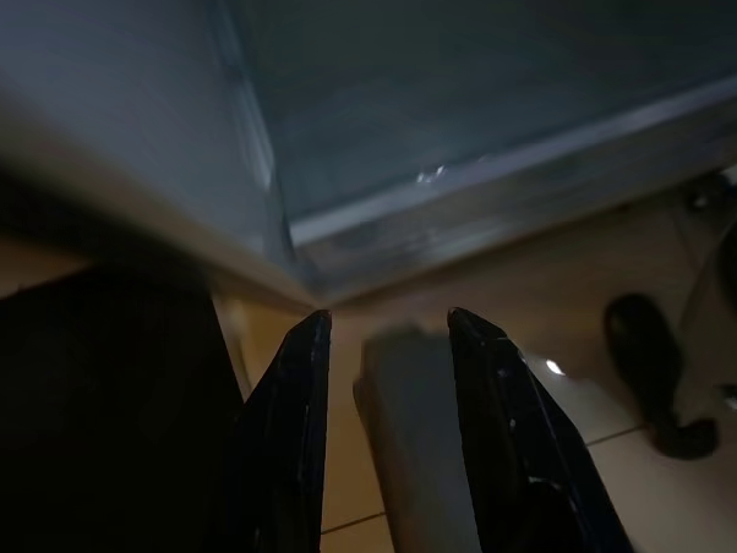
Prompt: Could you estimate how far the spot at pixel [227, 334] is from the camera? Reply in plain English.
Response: 579 millimetres from the camera.

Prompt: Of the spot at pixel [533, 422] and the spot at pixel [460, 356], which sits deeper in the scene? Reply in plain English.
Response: The more distant is the spot at pixel [460, 356].

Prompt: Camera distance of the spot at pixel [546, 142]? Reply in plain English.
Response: About 284 millimetres.

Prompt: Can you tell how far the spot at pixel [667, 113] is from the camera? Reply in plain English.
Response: Approximately 282 millimetres.

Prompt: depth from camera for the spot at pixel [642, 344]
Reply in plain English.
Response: That's 570 millimetres.

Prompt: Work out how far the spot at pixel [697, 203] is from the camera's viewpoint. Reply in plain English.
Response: Estimated at 564 millimetres.

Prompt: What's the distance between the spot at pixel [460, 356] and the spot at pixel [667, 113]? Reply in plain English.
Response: They're about 261 millimetres apart.

